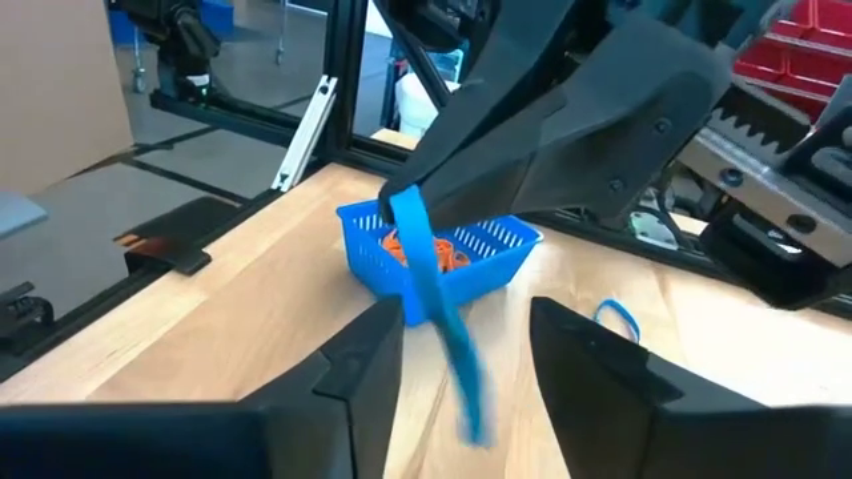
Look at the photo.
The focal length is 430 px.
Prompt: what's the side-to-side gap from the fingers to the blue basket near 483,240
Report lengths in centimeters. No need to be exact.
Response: right 4 centimeters

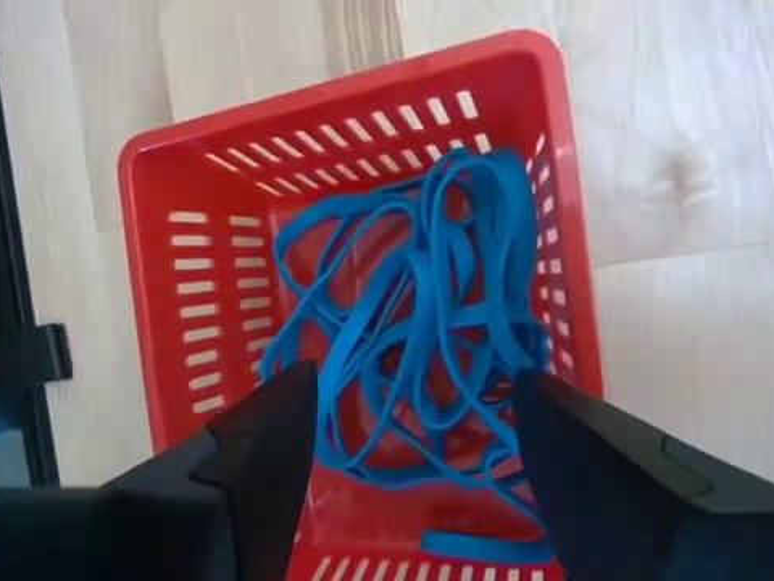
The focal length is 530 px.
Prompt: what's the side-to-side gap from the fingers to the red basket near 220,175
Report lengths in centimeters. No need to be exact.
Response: left 6 centimeters

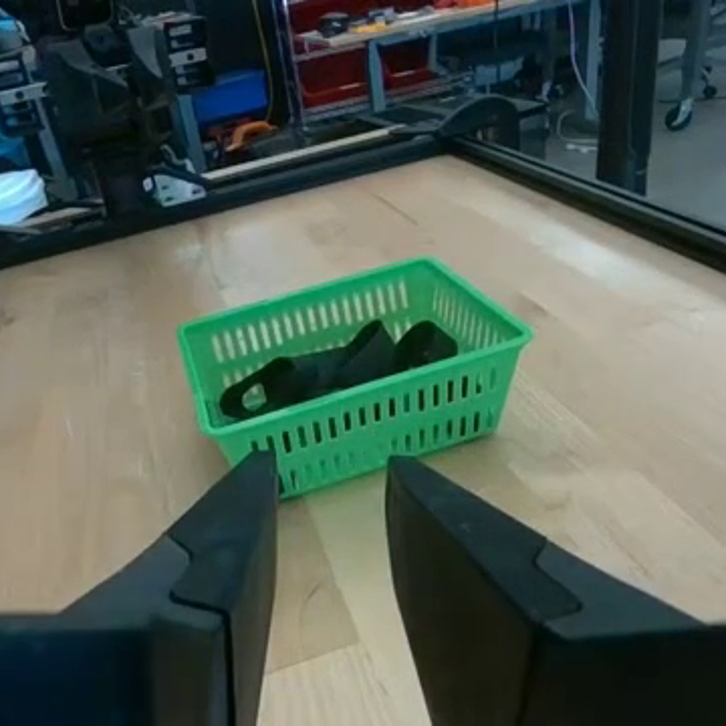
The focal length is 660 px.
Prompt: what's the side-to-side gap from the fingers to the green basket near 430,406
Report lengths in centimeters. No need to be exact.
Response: right 6 centimeters

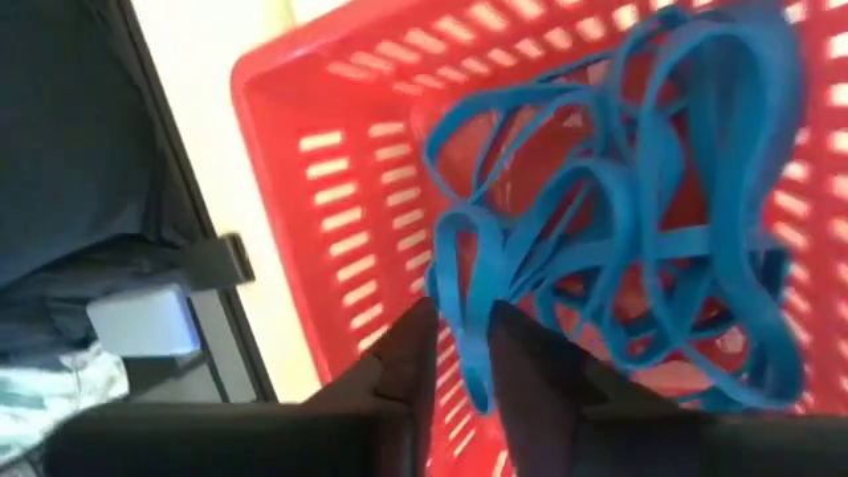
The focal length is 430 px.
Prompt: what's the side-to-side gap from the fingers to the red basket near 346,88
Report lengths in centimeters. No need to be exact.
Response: left 3 centimeters

